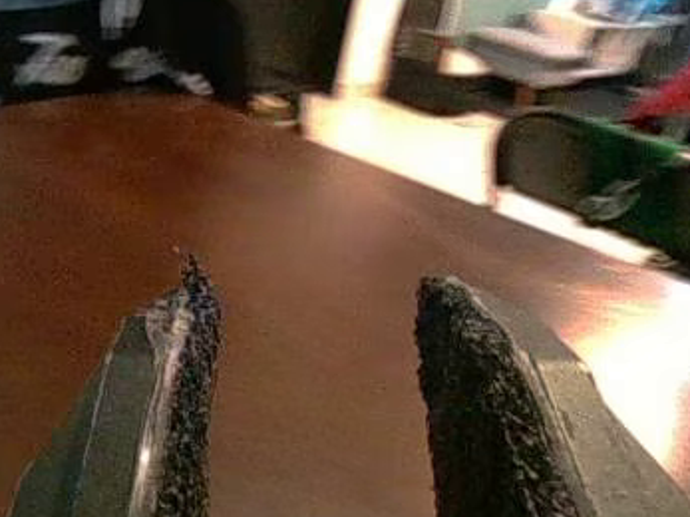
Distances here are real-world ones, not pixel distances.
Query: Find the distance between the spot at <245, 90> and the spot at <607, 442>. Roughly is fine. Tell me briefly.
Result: They're about 88 cm apart.
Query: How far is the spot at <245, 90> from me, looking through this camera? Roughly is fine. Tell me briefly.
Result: That's 92 cm.
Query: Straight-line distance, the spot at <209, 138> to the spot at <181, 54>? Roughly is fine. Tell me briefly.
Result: Estimated: 15 cm.
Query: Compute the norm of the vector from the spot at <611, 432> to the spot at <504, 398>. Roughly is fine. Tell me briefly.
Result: Close to 1 cm.
